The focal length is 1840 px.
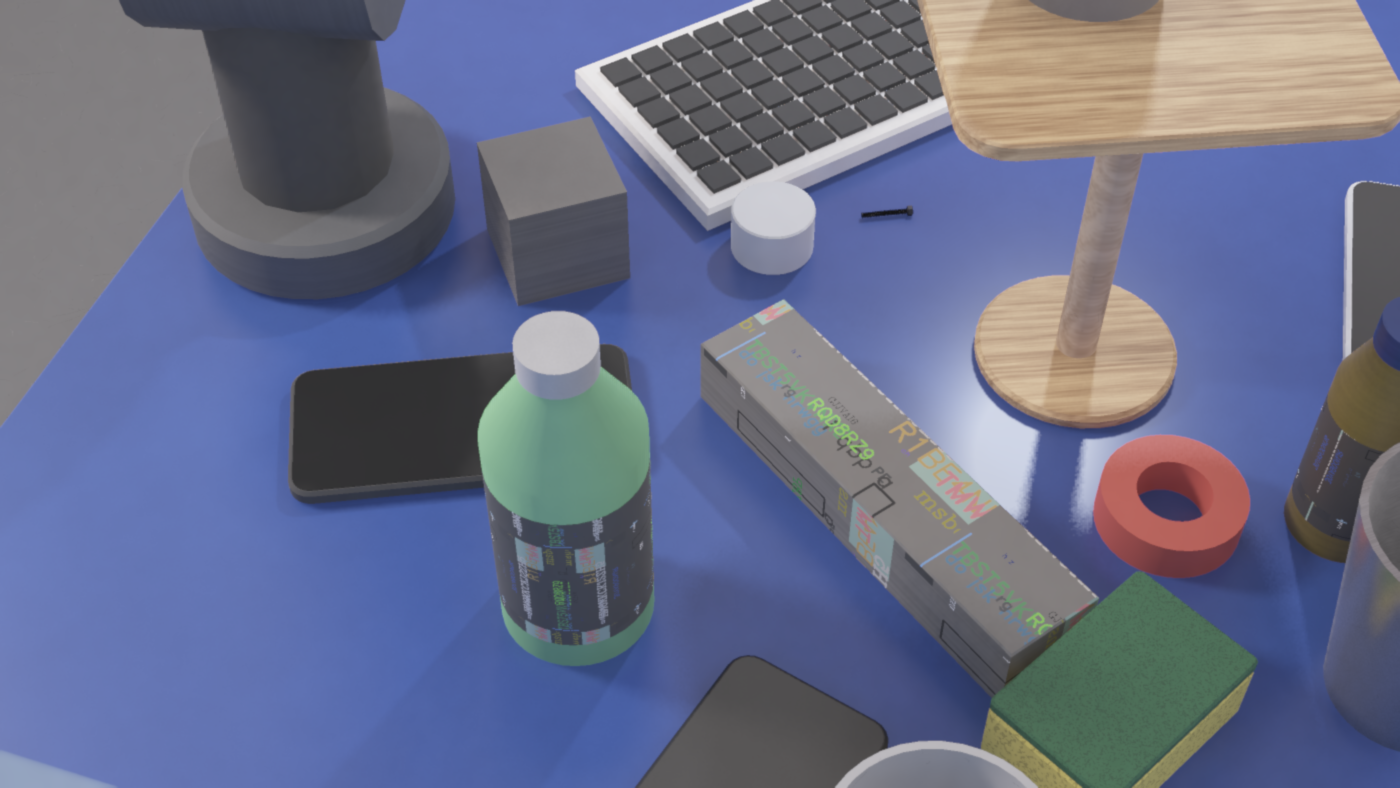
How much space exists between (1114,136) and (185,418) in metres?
0.424

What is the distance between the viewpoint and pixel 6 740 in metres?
0.713

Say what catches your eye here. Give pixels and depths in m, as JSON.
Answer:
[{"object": "box", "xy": [892, 496], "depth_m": 0.746}]

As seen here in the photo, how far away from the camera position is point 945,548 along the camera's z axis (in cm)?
72.9

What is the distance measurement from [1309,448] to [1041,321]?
145mm

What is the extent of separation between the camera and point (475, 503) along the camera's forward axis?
0.790 meters

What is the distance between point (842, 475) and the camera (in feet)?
2.471

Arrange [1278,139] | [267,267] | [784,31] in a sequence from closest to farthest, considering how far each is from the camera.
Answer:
[1278,139]
[267,267]
[784,31]

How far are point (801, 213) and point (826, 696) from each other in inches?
10.08

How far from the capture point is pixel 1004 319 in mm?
850

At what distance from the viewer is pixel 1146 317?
85.1 cm

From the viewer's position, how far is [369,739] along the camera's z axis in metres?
0.713

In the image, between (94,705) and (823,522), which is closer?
(94,705)

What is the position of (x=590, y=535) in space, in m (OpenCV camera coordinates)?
(-0.040, 0.052, 0.673)

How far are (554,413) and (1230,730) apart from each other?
295 millimetres

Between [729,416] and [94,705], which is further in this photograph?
[729,416]

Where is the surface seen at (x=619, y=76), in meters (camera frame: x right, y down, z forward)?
(-0.042, -0.164, 0.952)

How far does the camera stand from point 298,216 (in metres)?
0.856
